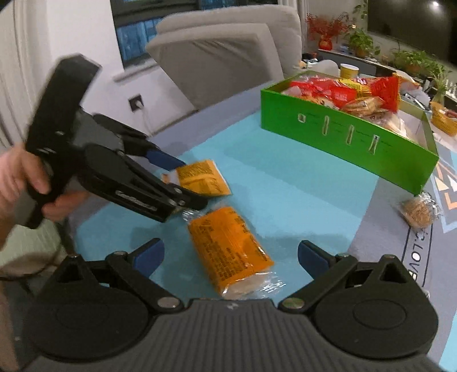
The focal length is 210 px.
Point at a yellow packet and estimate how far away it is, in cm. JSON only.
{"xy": [200, 177], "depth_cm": 23.5}
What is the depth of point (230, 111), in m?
0.407
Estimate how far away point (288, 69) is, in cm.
60.6
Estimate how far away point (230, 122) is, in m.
0.371
